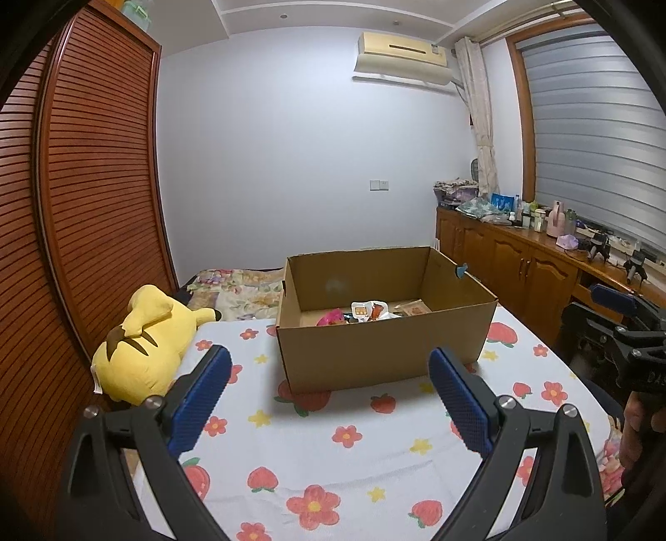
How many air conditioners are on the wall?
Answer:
There is one air conditioner on the wall.
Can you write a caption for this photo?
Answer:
A gripper reaches toward an open cardboard box on a strawberry-and-flower-print cloth in a bedroom.
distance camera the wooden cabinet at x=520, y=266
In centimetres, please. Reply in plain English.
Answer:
Approximately 128.4 centimetres.
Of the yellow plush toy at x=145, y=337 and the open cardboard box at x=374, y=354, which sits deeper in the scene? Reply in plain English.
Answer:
It's the yellow plush toy.
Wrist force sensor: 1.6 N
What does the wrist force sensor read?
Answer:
The wrist force sensor reads 1.6 N.
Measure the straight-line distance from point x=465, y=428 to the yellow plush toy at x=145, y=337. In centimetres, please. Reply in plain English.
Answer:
Roughly 71.9 centimetres.
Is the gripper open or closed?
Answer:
It's open.
